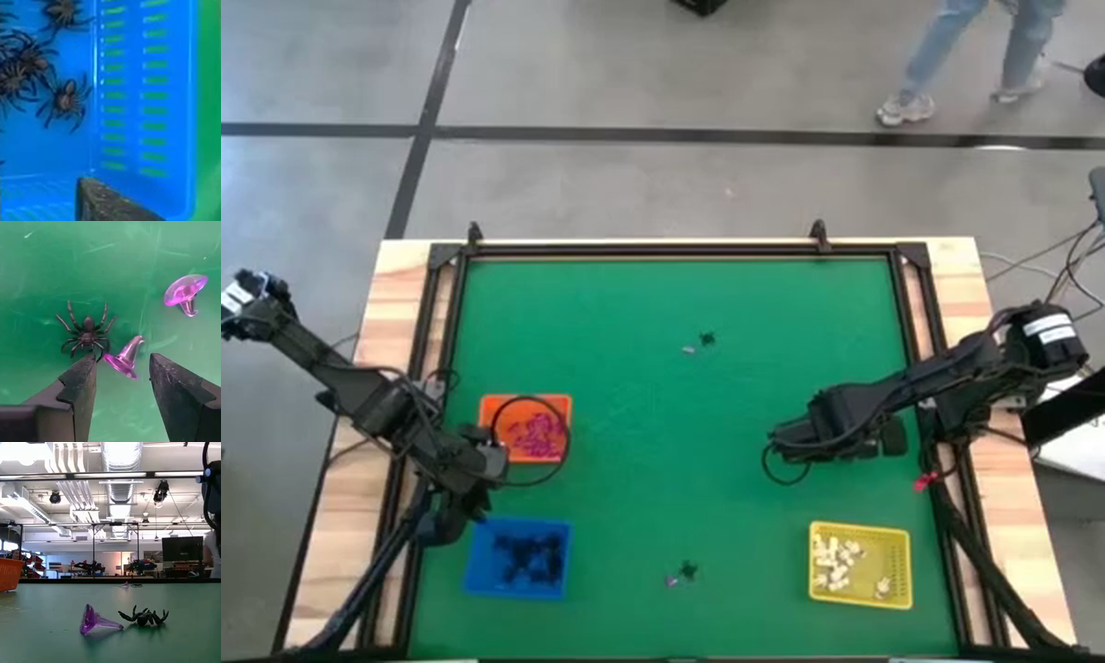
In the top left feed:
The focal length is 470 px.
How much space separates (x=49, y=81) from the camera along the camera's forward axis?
0.229 meters

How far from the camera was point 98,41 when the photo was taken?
246 millimetres

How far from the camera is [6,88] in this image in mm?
213

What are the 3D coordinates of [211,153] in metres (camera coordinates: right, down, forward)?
(0.060, 0.027, 0.312)

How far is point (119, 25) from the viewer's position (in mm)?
237

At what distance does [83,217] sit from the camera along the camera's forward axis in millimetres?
99

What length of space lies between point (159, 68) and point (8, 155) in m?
0.079

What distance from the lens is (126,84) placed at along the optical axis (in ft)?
0.767

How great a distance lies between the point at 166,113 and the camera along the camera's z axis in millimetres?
217

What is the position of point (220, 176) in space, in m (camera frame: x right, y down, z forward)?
(0.066, 0.042, 0.318)

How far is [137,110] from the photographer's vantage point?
0.750ft

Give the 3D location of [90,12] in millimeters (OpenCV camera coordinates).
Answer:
(-11, -50, 243)

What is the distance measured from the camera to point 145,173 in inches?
8.86

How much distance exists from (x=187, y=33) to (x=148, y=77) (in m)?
0.027

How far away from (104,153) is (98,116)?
1.9cm

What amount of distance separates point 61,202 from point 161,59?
0.253 ft
